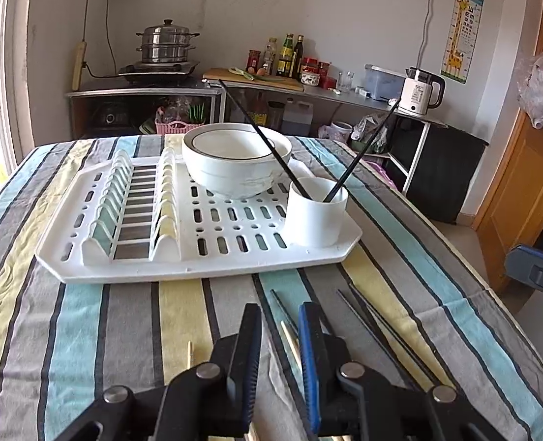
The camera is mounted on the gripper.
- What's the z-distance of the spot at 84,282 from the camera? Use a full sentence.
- The spot at 84,282 has a depth from the camera of 24.9 cm.
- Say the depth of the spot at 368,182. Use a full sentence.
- From where the picture was taken, the spot at 368,182 is about 55.8 cm away.
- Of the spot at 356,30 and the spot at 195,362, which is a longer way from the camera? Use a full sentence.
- Measured from the camera, the farther of the spot at 356,30 and the spot at 195,362 is the spot at 356,30.
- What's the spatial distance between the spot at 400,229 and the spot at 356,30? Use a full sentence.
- The actual distance between the spot at 400,229 and the spot at 356,30 is close to 151.6 cm.
